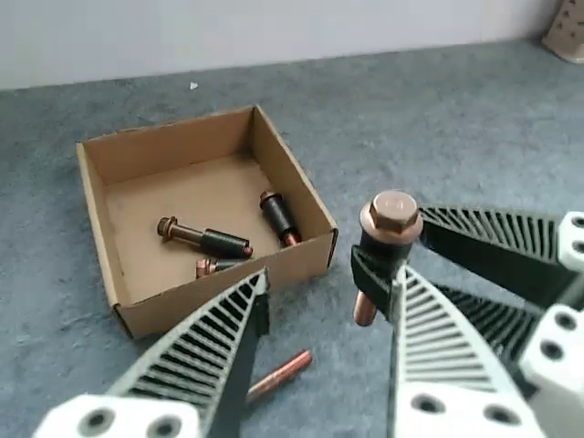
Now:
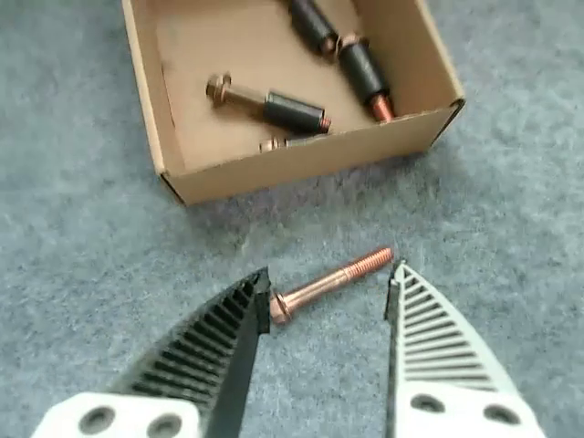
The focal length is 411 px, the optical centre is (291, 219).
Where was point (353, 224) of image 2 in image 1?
[277, 336]
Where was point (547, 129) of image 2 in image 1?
hidden
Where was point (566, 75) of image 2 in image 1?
hidden
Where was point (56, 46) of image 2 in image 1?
[20, 225]
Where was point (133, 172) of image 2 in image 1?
[86, 318]
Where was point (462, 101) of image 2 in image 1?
[336, 230]
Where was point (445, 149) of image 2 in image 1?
[339, 269]
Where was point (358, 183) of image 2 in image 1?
[277, 303]
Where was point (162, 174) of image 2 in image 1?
[115, 306]
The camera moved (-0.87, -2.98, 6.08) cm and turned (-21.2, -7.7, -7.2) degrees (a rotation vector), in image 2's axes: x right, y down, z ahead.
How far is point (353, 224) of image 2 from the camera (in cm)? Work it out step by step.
Same point in image 1: (277, 336)
Lens distortion: small
Without the rotation = (277, 336) rotated by (21.2, 7.7, 7.2) degrees = (328, 182)
Shift in y = 182 - 224 = -42 px
Pixels from centre = 182 - 219 = -37 px
Depth = (focal length * move down - pixels from centre * move ahead) / shift = (411 * (-2.98) - (-37) * 6.08) / (-42) = (-1224.78 - (-224.96)) / (-42) = -999.82 / (-42) = 23.8 cm
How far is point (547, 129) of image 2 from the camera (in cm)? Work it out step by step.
Same point in image 1: hidden, so can't triangulate
Estimated depth: about 25.2 cm
